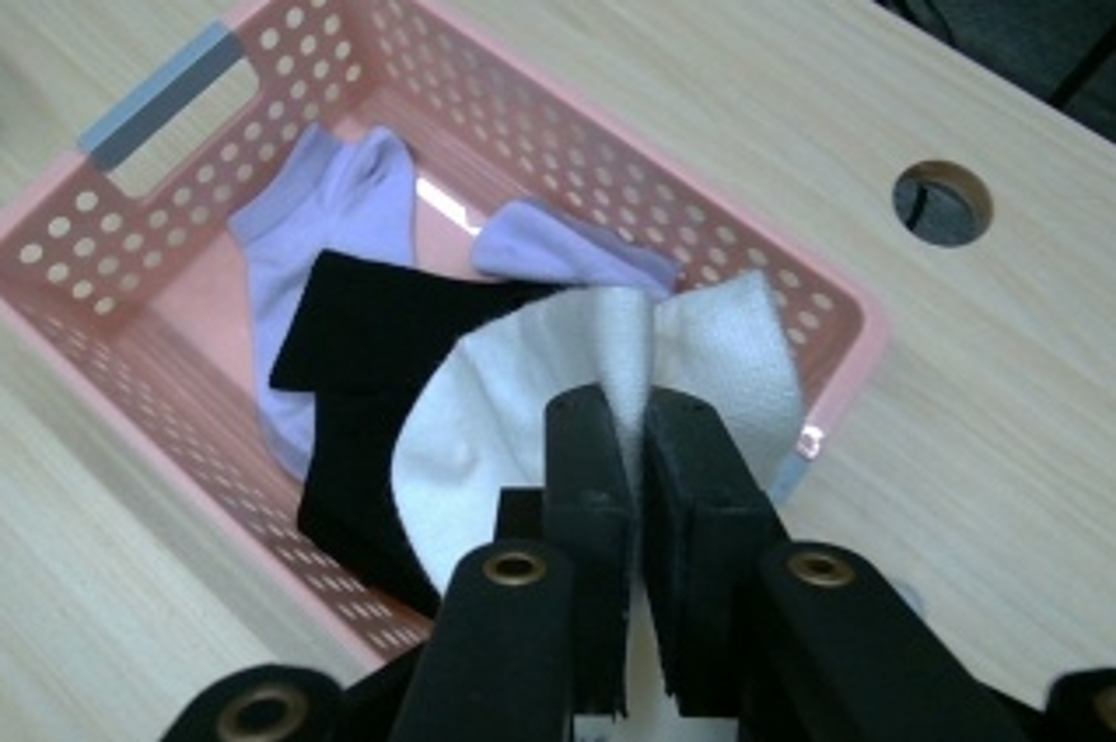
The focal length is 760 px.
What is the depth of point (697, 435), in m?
0.093
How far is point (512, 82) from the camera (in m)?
0.317
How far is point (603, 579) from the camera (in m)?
0.077
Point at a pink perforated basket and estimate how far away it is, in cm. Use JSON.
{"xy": [134, 313], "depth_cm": 36.3}
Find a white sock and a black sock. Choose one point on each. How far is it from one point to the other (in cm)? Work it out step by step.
White sock: pixel (495, 418), depth ≈ 12.9 cm
Black sock: pixel (358, 365), depth ≈ 33.6 cm
Difference across the image ≈ 8.0 cm
Depth difference = 33.6 - 12.9 = 20.7 cm
Total distance = sqrt(difference across the image^2 + depth difference^2) = sqrt(8.0^2 + 20.7^2) = 22.2 cm
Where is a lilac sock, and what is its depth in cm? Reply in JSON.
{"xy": [316, 208], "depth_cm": 37.7}
